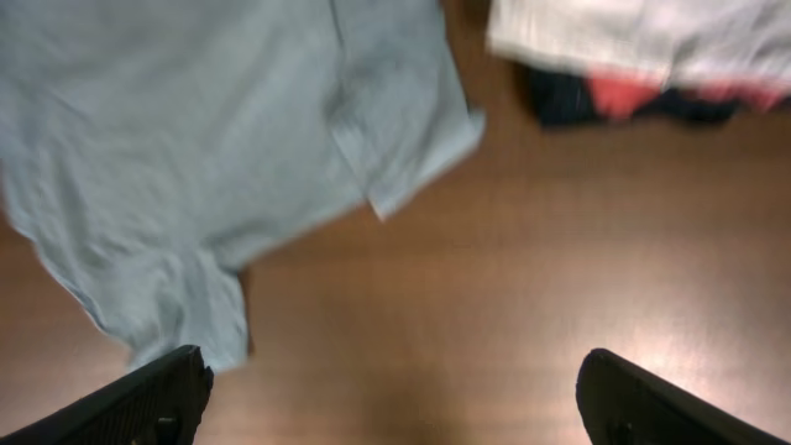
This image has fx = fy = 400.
- Would the gripper still be short of the cloth @ x=213, y=119 after advancing 20 centimetres in the direction it points? Return a boolean.
- True
- Compute the lateral displacement of the cloth @ x=213, y=119 from the center of the fingertips.
- 19.1 centimetres to the left or so.
